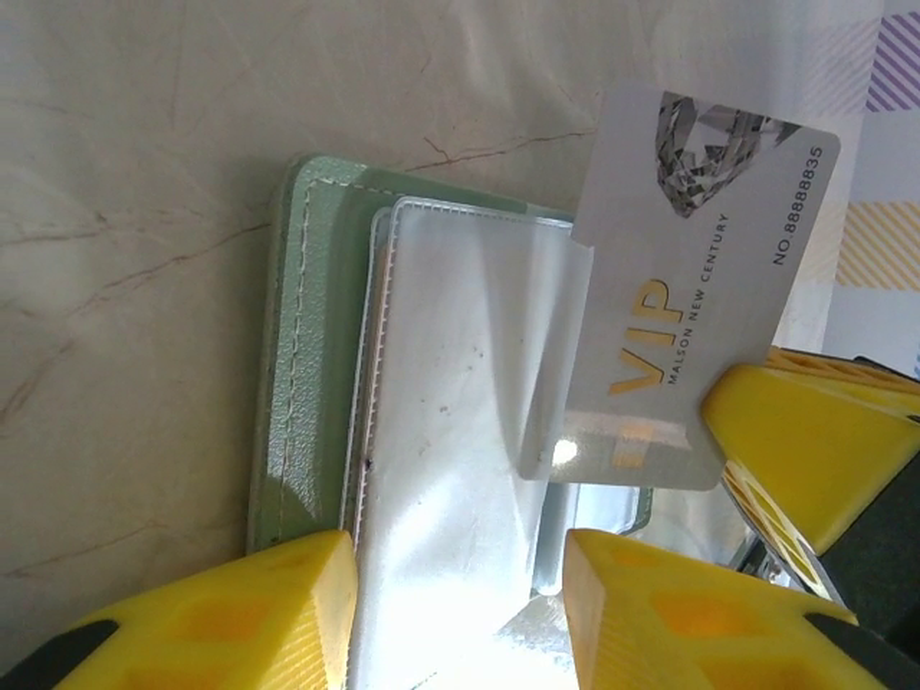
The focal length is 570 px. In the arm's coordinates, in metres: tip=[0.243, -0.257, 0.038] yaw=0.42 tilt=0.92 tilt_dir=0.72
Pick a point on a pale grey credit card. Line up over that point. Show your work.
Pale grey credit card: pixel (690, 273)
Spot straight below the gripper: (398, 534)
Error right in the image ≈ 0.062 m
Error up in the image ≈ 0.043 m
Image right, in the arm's axes = (cos(yaw), sin(yaw)) = (cos(0.42), sin(0.42)) = (0.913, 0.408)
Image up, in the arm's axes = (-sin(yaw), cos(yaw)) = (-0.408, 0.913)
Move = error right × image right + error up × image up = 0.062 × (0.913, 0.408) + 0.043 × (-0.408, 0.913) = (0.039, 0.065) m
Target = tip + move = (0.243, -0.257) + (0.039, 0.065) = (0.282, -0.192) m
Length of the move = √(0.039² + 0.065²) = 0.076 m
Lined up to begin with (within 0.02 m)? 0.076 ≥ 0.02, so no
